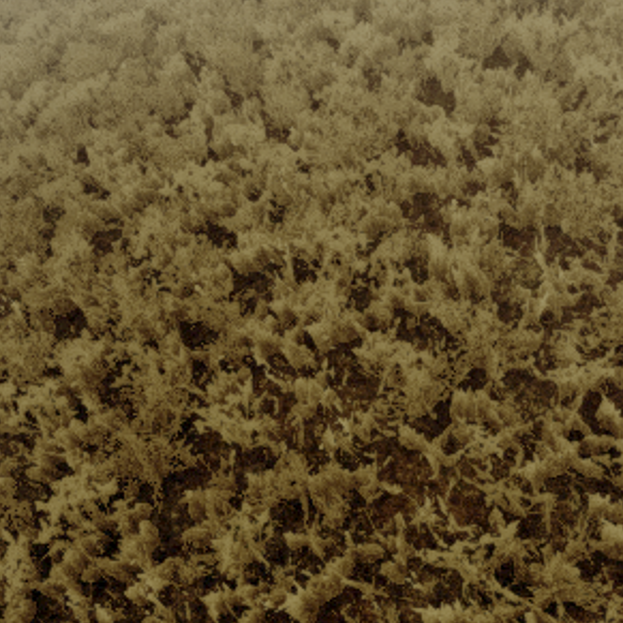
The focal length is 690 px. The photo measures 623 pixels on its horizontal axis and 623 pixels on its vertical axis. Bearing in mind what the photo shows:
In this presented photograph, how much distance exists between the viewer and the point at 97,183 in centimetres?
752

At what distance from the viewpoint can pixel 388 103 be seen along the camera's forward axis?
253 inches

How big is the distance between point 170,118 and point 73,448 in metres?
4.22

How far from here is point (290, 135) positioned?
22.7ft

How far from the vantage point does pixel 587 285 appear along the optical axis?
563 centimetres

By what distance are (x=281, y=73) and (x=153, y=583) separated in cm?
517

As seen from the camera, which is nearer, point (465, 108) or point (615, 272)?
point (615, 272)

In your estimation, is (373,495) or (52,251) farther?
(52,251)

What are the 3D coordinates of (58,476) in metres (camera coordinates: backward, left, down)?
(-5.69, 2.12, 1.35)

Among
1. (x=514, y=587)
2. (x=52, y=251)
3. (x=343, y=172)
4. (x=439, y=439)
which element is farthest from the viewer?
(x=52, y=251)

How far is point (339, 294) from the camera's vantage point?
5837 millimetres

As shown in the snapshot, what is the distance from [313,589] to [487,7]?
538 centimetres

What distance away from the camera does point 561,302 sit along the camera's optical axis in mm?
5540

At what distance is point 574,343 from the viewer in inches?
210

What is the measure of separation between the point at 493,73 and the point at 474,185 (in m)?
1.23

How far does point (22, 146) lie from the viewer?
24.3 ft

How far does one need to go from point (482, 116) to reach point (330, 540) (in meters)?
4.04

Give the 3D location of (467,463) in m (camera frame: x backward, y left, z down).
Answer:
(-5.11, -0.99, 0.97)

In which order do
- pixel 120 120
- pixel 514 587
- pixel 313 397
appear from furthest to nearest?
pixel 120 120 > pixel 313 397 > pixel 514 587

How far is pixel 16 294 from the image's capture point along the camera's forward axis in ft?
22.8

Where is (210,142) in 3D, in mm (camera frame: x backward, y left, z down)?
(-7082, 1081, -1820)

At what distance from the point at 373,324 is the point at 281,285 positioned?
0.84 m

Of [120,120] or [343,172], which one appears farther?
[120,120]
